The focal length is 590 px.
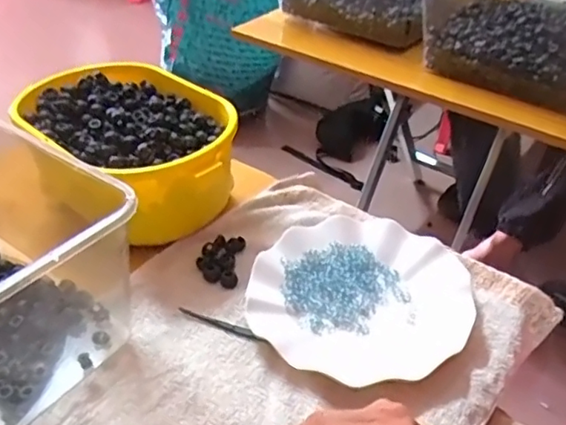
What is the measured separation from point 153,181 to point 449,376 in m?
0.284

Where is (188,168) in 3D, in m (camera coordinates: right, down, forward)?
(-0.081, -0.038, 0.506)

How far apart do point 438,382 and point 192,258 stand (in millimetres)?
247

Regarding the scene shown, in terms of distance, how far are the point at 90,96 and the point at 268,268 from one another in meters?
0.272

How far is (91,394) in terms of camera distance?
440mm

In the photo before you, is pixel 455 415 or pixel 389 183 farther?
pixel 389 183

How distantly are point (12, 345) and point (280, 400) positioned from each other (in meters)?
0.215

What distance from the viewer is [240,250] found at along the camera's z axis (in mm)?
558

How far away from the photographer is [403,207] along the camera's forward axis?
1.626 meters

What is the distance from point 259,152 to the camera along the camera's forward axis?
1.677 m

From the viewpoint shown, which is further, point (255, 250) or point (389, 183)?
point (389, 183)

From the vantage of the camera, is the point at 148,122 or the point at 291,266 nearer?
the point at 291,266

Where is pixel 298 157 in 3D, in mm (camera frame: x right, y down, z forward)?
(43, -152, 1641)

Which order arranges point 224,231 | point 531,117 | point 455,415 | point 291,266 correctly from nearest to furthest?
1. point 455,415
2. point 291,266
3. point 224,231
4. point 531,117

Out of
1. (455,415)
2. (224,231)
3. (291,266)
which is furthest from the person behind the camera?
(224,231)

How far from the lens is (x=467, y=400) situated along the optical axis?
0.427 meters

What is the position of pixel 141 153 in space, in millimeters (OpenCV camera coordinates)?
(-130, -54, 543)

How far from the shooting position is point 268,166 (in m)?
1.647

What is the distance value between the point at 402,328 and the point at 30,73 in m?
2.372

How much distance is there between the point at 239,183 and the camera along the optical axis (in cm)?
65.6

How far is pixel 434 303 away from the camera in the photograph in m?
0.496

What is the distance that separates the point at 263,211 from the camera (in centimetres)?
60.7

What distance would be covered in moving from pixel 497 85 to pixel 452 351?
541 mm
